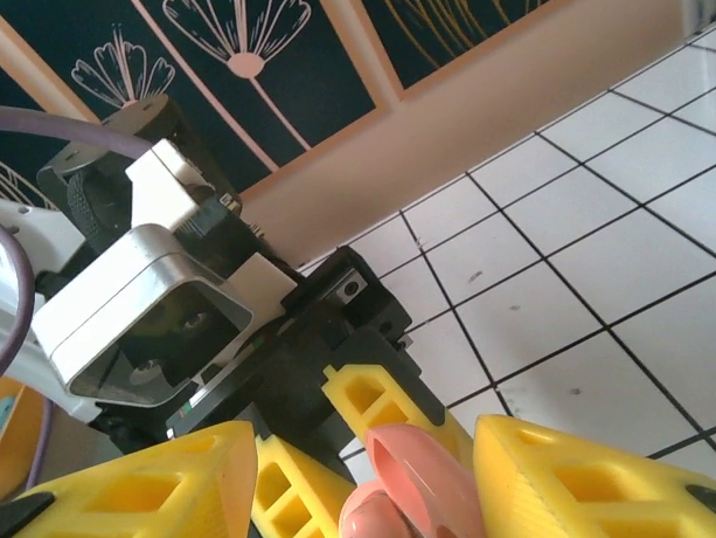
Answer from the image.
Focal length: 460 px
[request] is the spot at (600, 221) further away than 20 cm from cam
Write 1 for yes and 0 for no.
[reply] 1
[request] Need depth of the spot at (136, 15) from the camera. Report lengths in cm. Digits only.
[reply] 51.3
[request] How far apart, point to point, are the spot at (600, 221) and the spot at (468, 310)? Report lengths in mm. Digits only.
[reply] 152
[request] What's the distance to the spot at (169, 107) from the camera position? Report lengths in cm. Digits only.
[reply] 18.5
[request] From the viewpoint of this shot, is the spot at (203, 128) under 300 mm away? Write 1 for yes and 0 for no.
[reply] 0
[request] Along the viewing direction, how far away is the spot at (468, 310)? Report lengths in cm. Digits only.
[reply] 45.0
